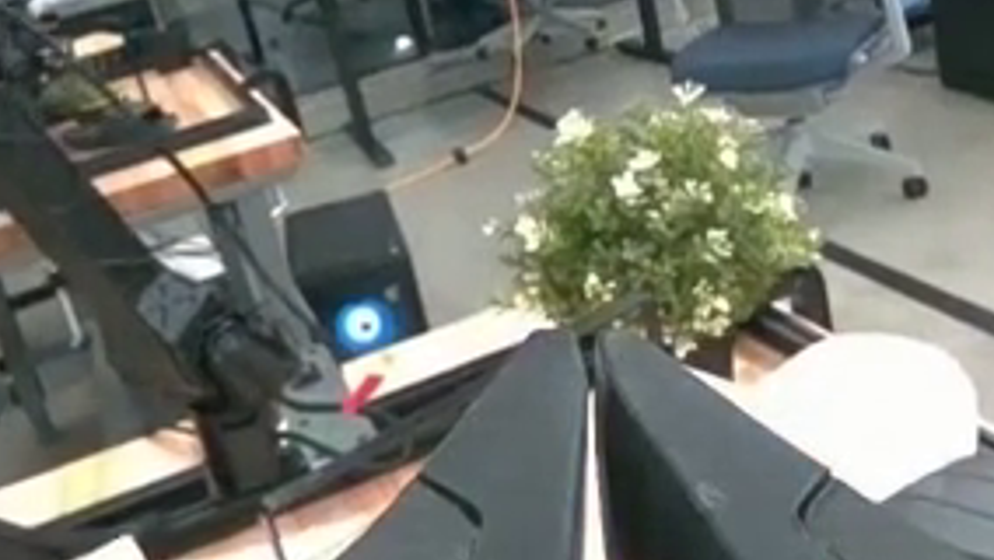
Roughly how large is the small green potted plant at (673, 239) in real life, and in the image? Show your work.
Physical span: about 15.8 cm
Edge pixels: (540, 150), (764, 300)
Span in the image = sqrt((764 - 540)^2 + (300 - 150)^2) = 270 px
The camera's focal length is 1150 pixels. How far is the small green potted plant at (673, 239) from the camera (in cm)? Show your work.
Depth = focal length * physical span / span in the image = 1150 * 15.8 / 270 = 67.3 cm
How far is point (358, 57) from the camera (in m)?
4.806
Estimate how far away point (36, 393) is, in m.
2.864
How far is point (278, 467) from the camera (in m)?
0.760
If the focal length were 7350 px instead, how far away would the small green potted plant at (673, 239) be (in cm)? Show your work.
Depth = focal length * physical span / span in the image = 7350 * 15.8 / 270 = 430.1 cm
